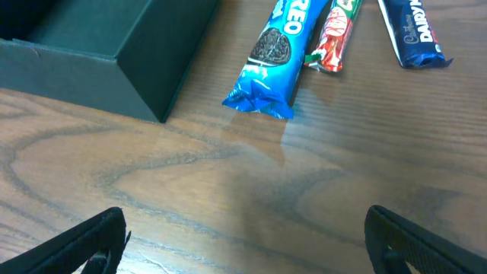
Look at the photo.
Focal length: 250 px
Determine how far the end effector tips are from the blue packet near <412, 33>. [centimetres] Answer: ~23.1 cm
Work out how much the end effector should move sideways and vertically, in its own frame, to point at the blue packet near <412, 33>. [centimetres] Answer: 15.0 cm to the right / 6.4 cm up
